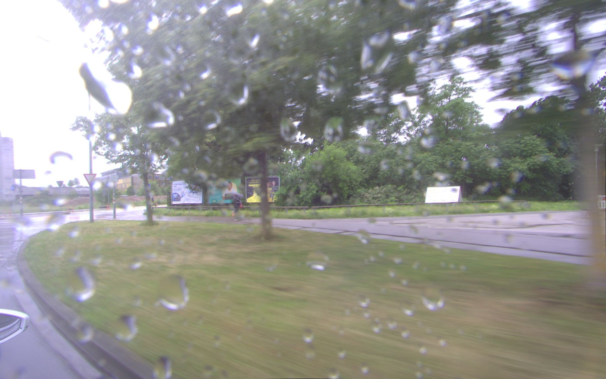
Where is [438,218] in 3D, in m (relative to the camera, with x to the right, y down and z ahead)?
(7.70, 1.29, 17.65)

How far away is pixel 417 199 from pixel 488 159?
1023 cm

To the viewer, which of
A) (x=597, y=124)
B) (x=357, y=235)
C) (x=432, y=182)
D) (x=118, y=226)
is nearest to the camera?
(x=597, y=124)

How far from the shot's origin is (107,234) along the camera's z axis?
40.5 feet

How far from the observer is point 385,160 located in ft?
110

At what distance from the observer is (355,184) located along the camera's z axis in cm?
3352

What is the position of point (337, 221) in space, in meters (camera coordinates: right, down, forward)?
(1.88, 1.41, 17.14)

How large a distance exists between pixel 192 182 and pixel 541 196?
3897cm

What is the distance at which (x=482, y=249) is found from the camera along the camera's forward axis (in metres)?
8.49

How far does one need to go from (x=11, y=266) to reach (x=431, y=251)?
32.9ft

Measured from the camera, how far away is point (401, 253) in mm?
8229

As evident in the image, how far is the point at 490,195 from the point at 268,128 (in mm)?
37459

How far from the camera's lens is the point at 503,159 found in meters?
35.7

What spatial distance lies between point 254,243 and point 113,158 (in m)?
10.5

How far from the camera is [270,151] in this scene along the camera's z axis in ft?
22.7

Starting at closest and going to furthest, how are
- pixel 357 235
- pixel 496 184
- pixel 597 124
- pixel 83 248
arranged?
pixel 597 124 → pixel 83 248 → pixel 357 235 → pixel 496 184

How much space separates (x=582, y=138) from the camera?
441cm

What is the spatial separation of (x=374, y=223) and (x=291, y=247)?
710 centimetres

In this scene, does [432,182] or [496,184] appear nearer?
[432,182]

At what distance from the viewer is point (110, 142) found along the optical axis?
14.8 meters

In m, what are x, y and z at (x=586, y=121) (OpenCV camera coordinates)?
(3.97, -0.99, 4.35)

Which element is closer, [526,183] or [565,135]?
[565,135]

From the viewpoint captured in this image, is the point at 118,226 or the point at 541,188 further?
the point at 541,188
